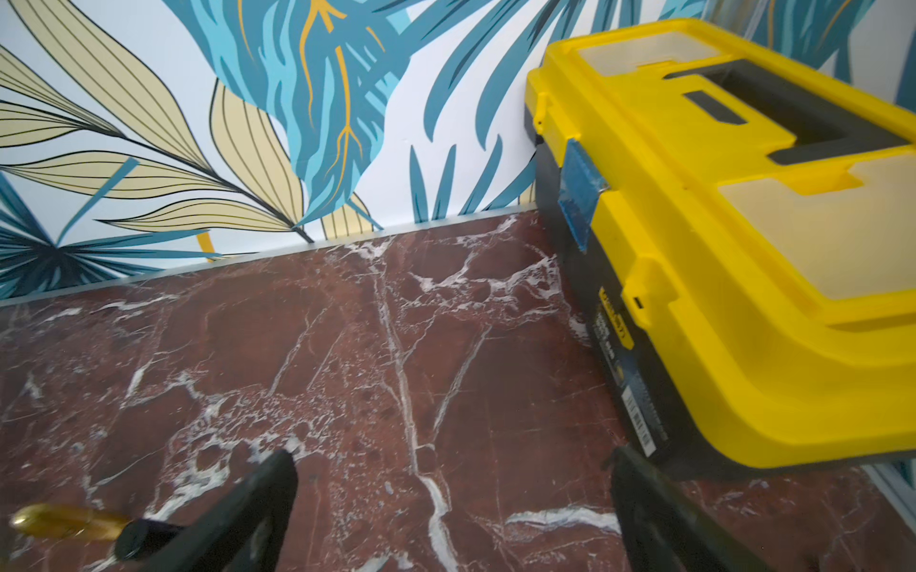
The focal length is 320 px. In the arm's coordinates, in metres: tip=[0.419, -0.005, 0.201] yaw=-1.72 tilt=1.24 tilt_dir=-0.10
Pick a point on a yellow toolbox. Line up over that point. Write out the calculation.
Yellow toolbox: pixel (719, 223)
Where the gripper would land: (486, 553)
Error right in the image ≈ 0.123 m
Error up in the image ≈ 0.090 m
Image right, in the arm's axes = (cos(yaw), sin(yaw)) = (cos(-1.72), sin(-1.72)) = (-0.149, -0.989)
Image up, in the arm's axes = (-sin(yaw), cos(yaw)) = (0.989, -0.149)
Move = error right × image right + error up × image up = 0.123 × (-0.149, -0.989) + 0.090 × (0.989, -0.149) = (0.071, -0.135) m
Goal = tip + move = (0.419, -0.005) + (0.071, -0.135) = (0.490, -0.140) m
Distance to move = √(0.071² + (-0.135)²) = 0.153 m
Lined up before moving (within 0.02 m)? 0.153 ≥ 0.02, so no
